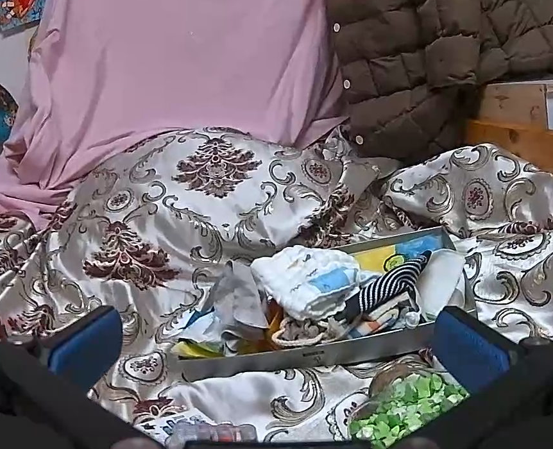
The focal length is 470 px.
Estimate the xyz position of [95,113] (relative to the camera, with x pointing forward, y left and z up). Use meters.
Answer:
(1.205, 0.483, 0.294)

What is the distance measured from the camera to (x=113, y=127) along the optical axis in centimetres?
121.2

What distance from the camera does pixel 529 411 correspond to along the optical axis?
0.226ft

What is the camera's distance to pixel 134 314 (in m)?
0.711

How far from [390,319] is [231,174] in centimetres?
54.2

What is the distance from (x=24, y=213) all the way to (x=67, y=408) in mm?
1110

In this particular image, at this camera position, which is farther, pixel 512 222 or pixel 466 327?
pixel 512 222

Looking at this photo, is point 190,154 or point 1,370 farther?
point 190,154

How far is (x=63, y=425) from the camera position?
0.210 ft

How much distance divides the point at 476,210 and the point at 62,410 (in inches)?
29.12

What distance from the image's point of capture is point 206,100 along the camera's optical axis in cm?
131.3

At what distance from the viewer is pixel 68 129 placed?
1169 millimetres

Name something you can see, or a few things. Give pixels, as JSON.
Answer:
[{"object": "jar", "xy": [403, 403]}]

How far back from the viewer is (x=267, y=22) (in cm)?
131.8

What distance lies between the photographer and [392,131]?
0.987 meters

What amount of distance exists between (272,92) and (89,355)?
4.311 feet

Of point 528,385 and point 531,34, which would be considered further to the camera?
point 531,34

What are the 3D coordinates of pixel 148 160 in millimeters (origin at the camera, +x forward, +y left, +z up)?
(1024, 278, 140)
